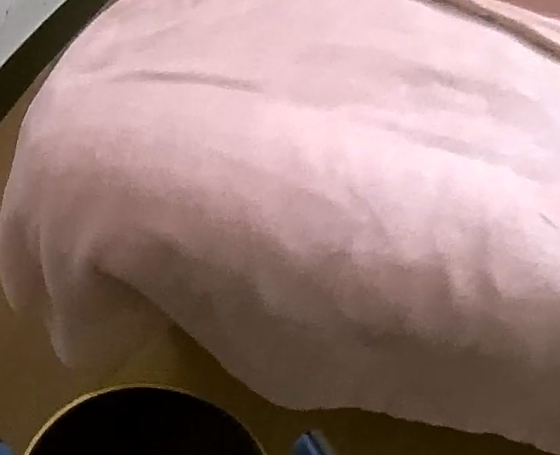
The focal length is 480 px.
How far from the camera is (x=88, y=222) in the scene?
271 millimetres

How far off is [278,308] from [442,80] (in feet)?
0.81

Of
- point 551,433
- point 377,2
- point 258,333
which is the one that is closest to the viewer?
point 258,333

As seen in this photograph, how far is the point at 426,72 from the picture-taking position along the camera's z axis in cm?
37.5

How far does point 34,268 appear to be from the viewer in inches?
11.92

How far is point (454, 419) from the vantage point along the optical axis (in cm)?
34.9

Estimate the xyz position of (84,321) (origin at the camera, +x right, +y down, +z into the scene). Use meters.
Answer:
(-0.146, 0.069, 0.329)

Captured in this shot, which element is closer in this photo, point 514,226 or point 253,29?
point 514,226

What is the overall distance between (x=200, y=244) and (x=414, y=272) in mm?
119

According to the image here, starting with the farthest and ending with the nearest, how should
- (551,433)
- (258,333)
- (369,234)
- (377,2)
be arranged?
(377,2) → (551,433) → (258,333) → (369,234)

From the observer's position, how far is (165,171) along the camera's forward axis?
271 mm

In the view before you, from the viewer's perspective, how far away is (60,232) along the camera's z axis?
278 mm

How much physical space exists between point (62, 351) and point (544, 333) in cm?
38.3

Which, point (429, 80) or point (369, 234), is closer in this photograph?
point (369, 234)

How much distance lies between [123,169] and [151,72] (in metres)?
0.10

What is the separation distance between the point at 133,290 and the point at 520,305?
0.804 feet

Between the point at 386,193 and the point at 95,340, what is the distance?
0.839ft

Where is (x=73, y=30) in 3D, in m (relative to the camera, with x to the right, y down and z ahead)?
(-0.511, -0.561, 1.125)

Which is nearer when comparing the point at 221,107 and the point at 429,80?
the point at 221,107

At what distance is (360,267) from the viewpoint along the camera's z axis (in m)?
0.25

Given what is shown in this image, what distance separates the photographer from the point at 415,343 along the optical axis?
0.26 meters

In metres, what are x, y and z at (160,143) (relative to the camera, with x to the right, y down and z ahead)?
(-0.070, -0.053, 0.282)

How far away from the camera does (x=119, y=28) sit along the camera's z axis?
1.286 ft
